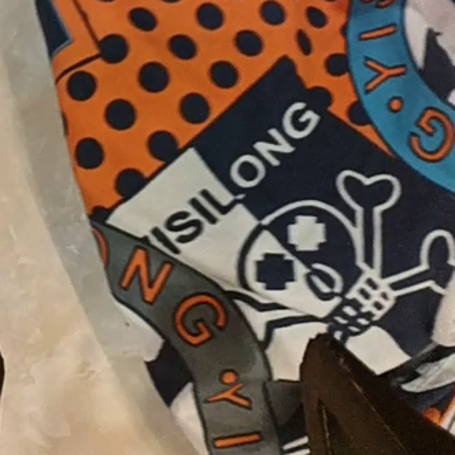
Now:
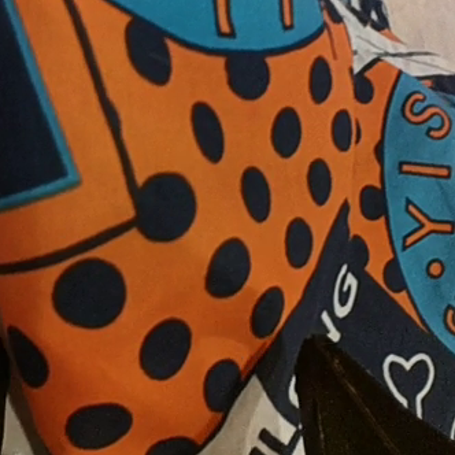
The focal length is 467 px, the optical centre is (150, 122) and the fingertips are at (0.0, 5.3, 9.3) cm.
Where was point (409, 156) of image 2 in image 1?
[366, 27]
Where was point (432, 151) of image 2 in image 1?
[381, 17]
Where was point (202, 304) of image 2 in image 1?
[140, 94]
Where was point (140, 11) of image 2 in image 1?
out of view
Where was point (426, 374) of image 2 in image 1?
[390, 191]
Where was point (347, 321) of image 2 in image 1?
[303, 141]
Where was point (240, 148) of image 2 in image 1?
[168, 25]
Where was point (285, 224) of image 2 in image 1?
[209, 62]
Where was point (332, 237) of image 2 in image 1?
[268, 77]
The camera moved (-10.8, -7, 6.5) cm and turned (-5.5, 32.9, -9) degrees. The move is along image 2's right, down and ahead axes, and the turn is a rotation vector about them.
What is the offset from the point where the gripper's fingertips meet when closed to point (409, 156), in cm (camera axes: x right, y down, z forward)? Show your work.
Match in image 1: (366, 27)
Lens distortion: large, but it mostly cancels out here
Without the rotation = (366, 27) rotated by (5.5, -32.9, 9) degrees = (101, 2)
Shift in x = 101 − 409 = -308 px
Pixels from centre = 101 − 150 = -49 px
Depth = (focal length × move right − pixels from centre × move ahead) ÷ shift = (467 × (-10.8) − (-49) × 6.5) ÷ (-308) = (-5043.6 − (-318.5)) ÷ (-308) = -4725.1 ÷ (-308) = 15.3 cm
Right of the camera ≈ 9.5 cm
Down from the camera ≈ 1.3 cm
Offset = (right, down, depth) − fingertips = (9.5, 1.3, 15.3) − (0.0, 5.3, 9.3) = (9.5, -4.0, 6.0) cm
Between the fingers? no
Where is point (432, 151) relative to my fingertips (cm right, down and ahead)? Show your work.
Match in image 1: (381, 17)
Lens distortion: large, but it mostly cancels out here
Without the rotation = (381, 17) rotated by (5.5, -32.9, 9) degrees = (114, -4)
Shift in x = 114 − 432 = -318 px
Pixels from centre = 114 − 150 = -36 px
Depth = (focal length × move right − pixels from centre × move ahead) ÷ shift = (467 × (-10.8) − (-36) × 6.5) ÷ (-318) = (-5043.6 − (-234)) ÷ (-318) = -4809.6 ÷ (-318) = 15.1 cm
Right of the camera ≈ 10.4 cm
Down from the camera ≈ 1.1 cm
Offset = (right, down, depth) − fingertips = (10.4, 1.1, 15.1) − (0.0, 5.3, 9.3) = (10.4, -4.2, 5.8) cm
Between the fingers? no
